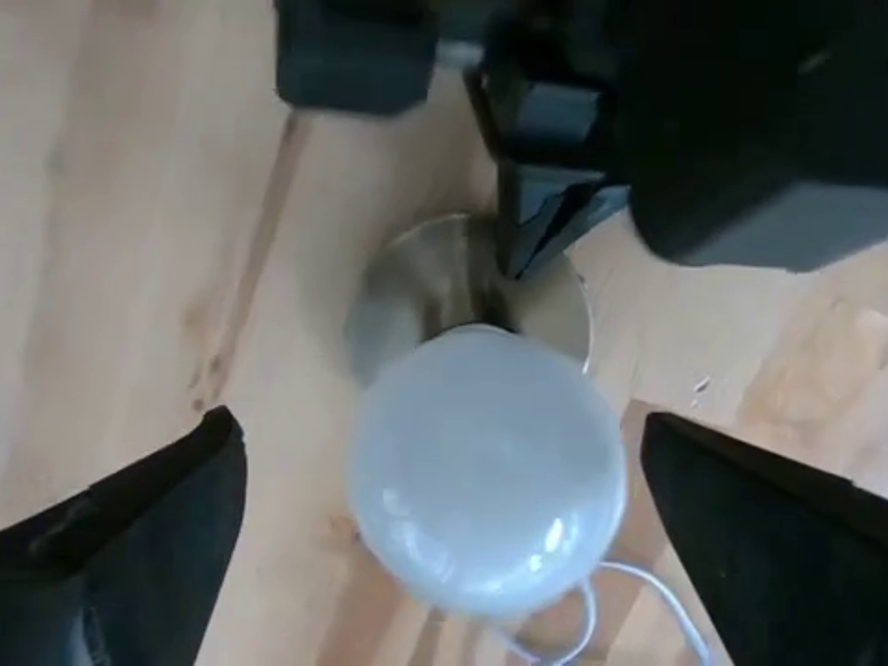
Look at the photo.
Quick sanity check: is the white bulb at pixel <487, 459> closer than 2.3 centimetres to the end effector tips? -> Yes
